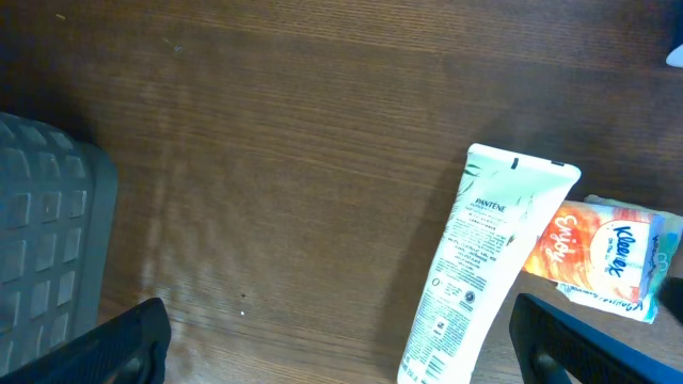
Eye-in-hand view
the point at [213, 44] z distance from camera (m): 0.304
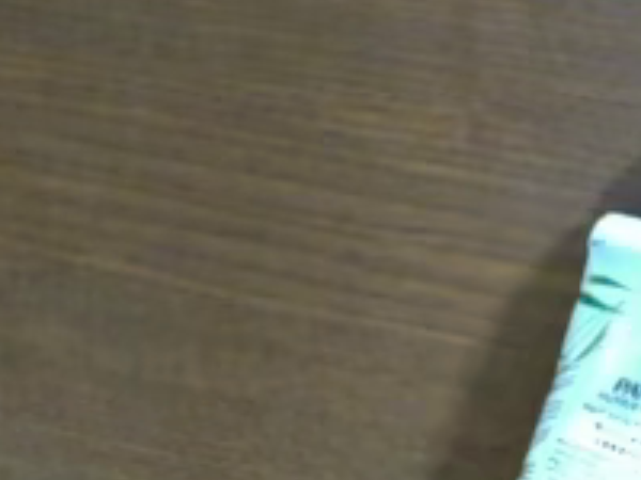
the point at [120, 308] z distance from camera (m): 0.290
